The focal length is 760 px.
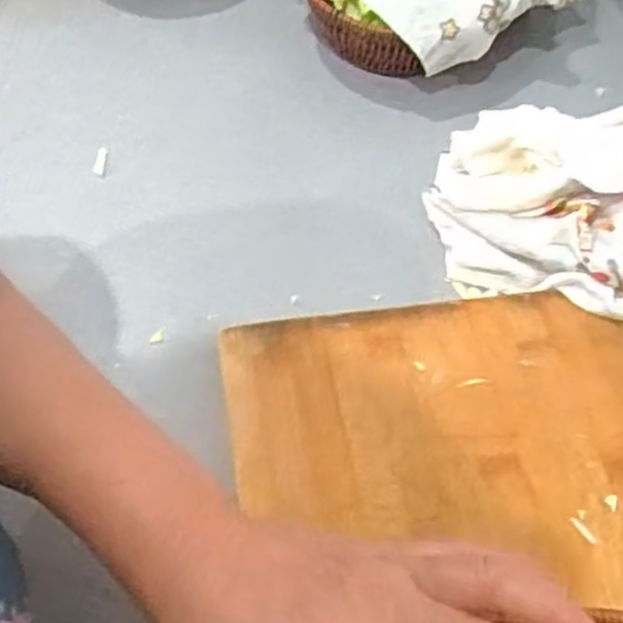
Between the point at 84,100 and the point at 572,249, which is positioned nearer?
the point at 572,249

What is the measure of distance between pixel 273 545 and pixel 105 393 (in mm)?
93

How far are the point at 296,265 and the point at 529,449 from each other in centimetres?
18.0

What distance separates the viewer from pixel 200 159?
1.812 feet

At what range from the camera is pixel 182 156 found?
554mm

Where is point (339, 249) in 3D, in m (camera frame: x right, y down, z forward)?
(0.018, -0.041, 0.507)

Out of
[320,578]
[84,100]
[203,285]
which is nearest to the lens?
[320,578]

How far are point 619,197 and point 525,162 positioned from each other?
60mm

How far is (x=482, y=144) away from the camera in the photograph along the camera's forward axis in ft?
1.727

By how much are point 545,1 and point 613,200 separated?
16.4 cm

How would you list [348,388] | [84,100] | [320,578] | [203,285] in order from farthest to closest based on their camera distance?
[84,100], [203,285], [348,388], [320,578]

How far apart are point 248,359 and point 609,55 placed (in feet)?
1.258

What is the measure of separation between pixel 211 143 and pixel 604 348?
30.2 centimetres

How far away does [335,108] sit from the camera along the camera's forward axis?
58.4 cm

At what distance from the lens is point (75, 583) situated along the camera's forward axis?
1.256 feet

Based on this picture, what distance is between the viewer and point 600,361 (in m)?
0.456

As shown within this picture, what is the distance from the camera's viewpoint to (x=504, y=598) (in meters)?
0.244

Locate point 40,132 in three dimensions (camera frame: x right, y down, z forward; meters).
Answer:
(-0.203, -0.134, 0.548)

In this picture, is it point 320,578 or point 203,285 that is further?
point 203,285

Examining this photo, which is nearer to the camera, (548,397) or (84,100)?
(548,397)

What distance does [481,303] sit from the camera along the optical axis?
18.68 inches

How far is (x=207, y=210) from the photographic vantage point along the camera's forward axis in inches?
20.69

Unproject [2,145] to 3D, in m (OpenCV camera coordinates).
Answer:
(-0.228, -0.123, 0.538)
